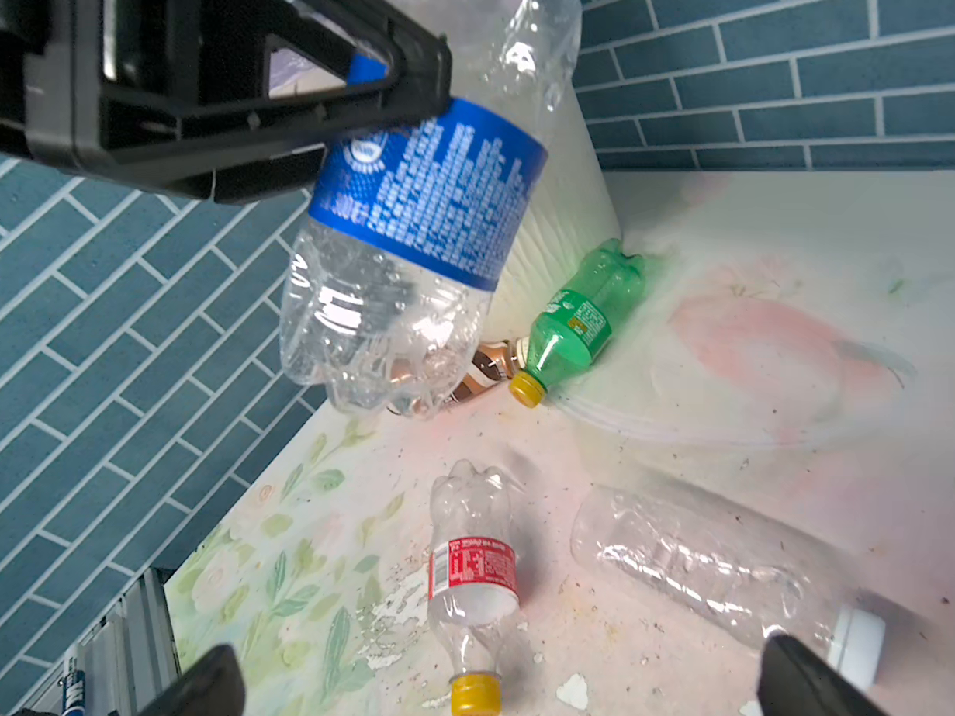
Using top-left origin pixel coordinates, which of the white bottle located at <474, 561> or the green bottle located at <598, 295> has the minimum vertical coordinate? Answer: the green bottle
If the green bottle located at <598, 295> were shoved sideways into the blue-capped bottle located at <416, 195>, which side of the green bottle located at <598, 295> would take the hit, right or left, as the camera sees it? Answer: left
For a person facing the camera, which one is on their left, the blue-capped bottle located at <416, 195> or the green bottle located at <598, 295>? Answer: the green bottle
